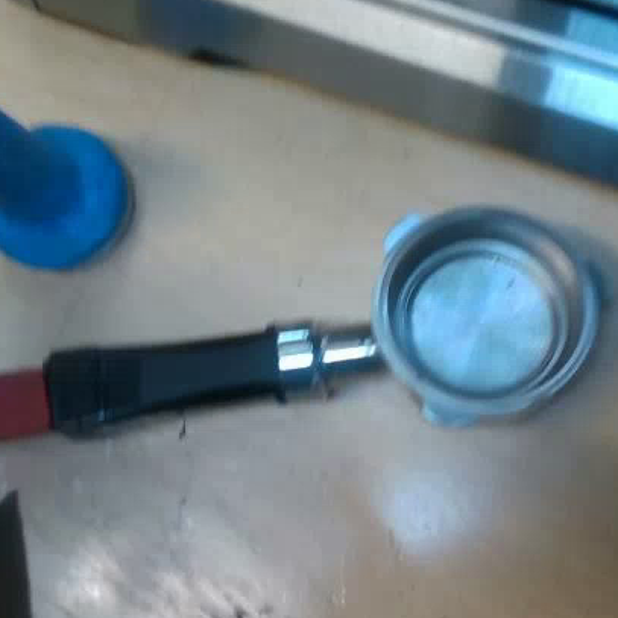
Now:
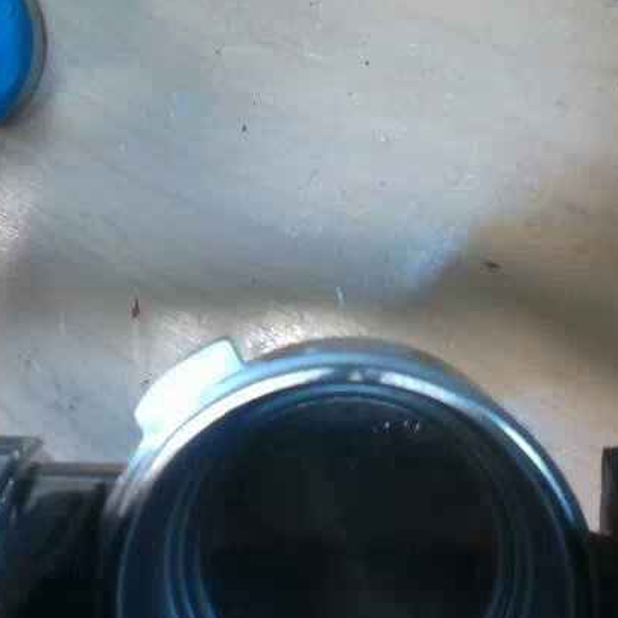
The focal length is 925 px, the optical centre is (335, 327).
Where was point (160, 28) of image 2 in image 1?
[234, 204]
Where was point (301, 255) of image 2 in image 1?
[338, 393]
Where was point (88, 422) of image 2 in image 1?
[118, 545]
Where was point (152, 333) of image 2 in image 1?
[193, 459]
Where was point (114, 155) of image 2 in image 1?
[179, 302]
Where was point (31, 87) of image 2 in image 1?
[115, 242]
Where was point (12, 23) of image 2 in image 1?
[113, 188]
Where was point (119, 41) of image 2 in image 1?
[197, 213]
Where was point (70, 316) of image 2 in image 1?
[116, 442]
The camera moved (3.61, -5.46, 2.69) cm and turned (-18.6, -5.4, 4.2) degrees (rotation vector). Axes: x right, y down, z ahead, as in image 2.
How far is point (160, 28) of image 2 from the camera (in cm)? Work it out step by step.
Same point in image 1: (234, 204)
Lens distortion: small
Corrected for the turn = (234, 204) rotated by (18.6, 5.4, -4.2) degrees = (295, -120)
Shift in y = -120 - 28 = -148 px
Pixels from centre = -120 - 327 = -447 px
Depth = (focal length · move down - pixels from centre · move ahead) / shift = (925 · (-5.46) - (-447) · 2.69) / (-148) = (-5050.5 - (-1202.43)) / (-148) = -3848.07 / (-148) = 26.0 cm
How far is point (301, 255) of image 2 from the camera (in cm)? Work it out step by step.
Same point in image 1: (338, 393)
Lens distortion: small
Corrected for the turn = (338, 393) rotated by (18.6, 5.4, -4.2) degrees = (421, 83)
Shift in y = 83 - 255 = -172 px
Pixels from centre = 83 - 327 = -244 px
Depth = (focal length · move down - pixels from centre · move ahead) / shift = (925 · (-5.46) - (-244) · 2.69) / (-172) = (-5050.5 - (-656.36)) / (-172) = -4394.14 / (-172) = 25.5 cm
